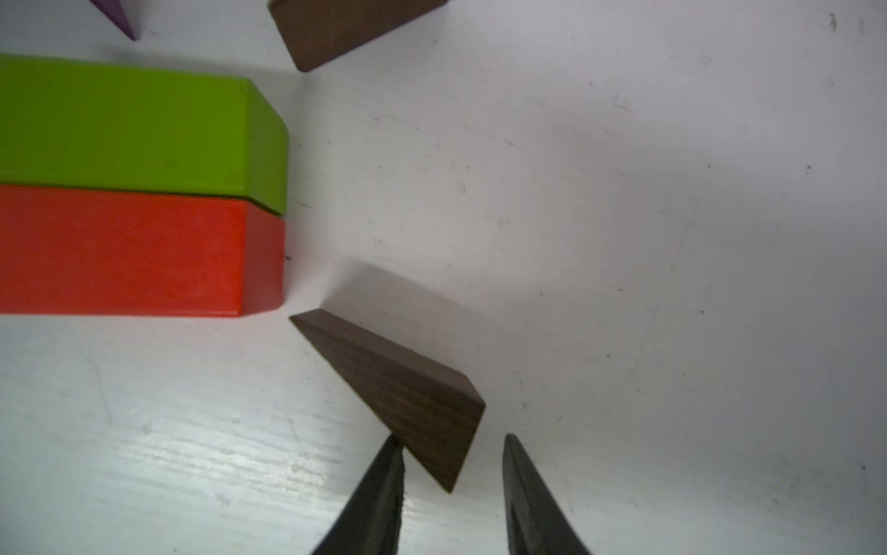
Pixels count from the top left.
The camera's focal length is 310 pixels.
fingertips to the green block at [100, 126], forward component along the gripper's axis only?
2.1 cm.
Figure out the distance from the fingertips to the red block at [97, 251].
10.5 cm.
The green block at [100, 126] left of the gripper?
Yes.
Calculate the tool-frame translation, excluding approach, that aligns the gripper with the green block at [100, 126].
8.7 cm left; 8.4 cm up.
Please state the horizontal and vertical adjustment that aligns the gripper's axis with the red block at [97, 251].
8.7 cm left; 5.8 cm up.
